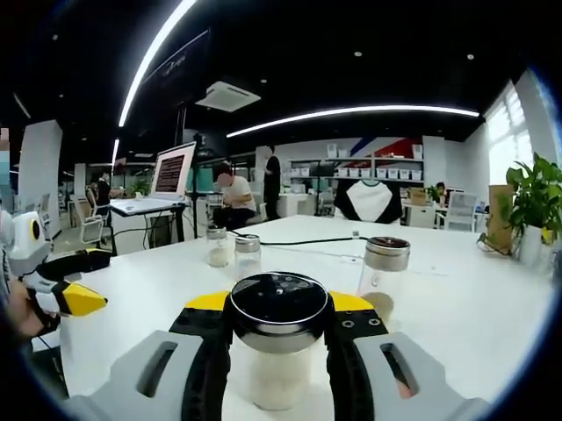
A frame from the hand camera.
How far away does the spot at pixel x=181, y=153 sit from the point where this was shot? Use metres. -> The camera is 0.677 metres from the spot at pixel x=181, y=153.
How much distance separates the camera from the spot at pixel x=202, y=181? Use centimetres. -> Estimated at 175.1 centimetres.
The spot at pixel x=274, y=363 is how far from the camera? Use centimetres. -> 14.4 centimetres.
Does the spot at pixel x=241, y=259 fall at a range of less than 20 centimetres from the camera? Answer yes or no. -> No.
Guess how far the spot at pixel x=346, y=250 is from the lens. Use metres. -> The camera is 0.503 metres from the spot at pixel x=346, y=250.
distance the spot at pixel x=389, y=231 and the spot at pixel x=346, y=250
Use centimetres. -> About 36.1 centimetres apart.
